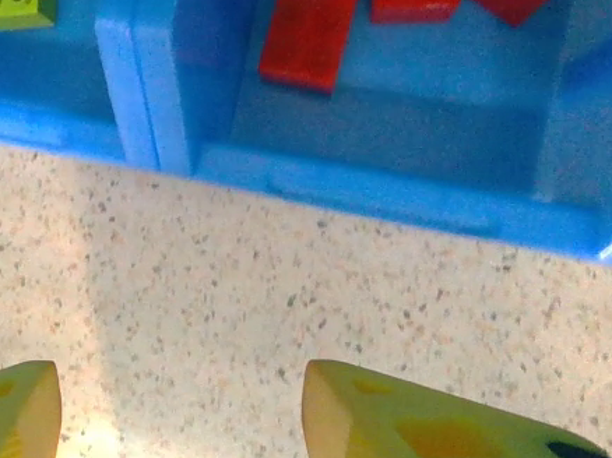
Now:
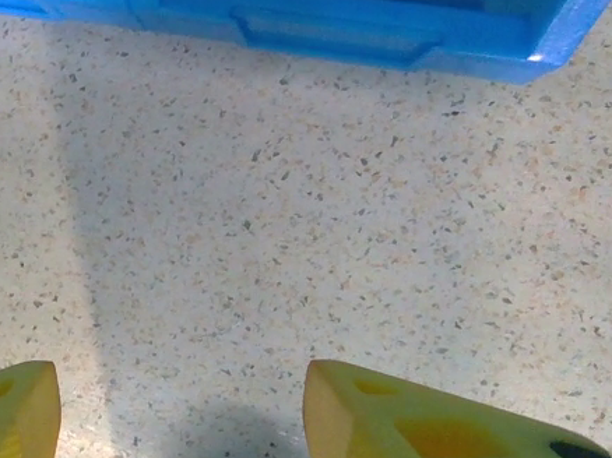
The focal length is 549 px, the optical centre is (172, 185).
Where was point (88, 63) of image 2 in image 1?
[118, 193]
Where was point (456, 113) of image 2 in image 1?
[507, 268]
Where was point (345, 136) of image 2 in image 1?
[387, 285]
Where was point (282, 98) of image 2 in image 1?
[320, 241]
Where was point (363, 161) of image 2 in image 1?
[406, 313]
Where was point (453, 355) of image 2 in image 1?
out of view
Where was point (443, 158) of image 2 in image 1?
[493, 316]
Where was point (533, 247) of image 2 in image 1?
[593, 420]
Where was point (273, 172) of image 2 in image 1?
[309, 319]
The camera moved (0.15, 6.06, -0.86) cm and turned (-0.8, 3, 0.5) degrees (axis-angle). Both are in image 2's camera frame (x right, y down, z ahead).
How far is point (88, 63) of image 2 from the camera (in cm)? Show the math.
In image 1: (118, 193)
Lens distortion: small
With the camera's turn undone = (118, 193) rotated by (0.8, -3, -0.5) degrees = (89, 186)
Parallax in y = 186 - 63 = 123 px
Pixels from centre = 186 - 185 = 1 px
Depth = (focal length * move down - pixels from centre * move ahead) / parallax = (549 * 6.06 - 1 * (-0.86)) / 123 = (3326.94 - (-0.86)) / 123 = 3327.8 / 123 = 27.1 cm
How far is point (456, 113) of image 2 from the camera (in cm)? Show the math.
In image 1: (507, 268)
Lens distortion: small
With the camera's turn undone = (507, 268) rotated by (0.8, -3, -0.5) degrees = (469, 255)
Parallax in y = 255 - 113 = 142 px
Pixels from centre = 255 - 185 = 70 px
Depth = (focal length * move down - pixels from centre * move ahead) / parallax = (549 * 6.06 - 70 * (-0.86)) / 142 = (3326.94 - (-60.2)) / 142 = 3387.14 / 142 = 23.9 cm
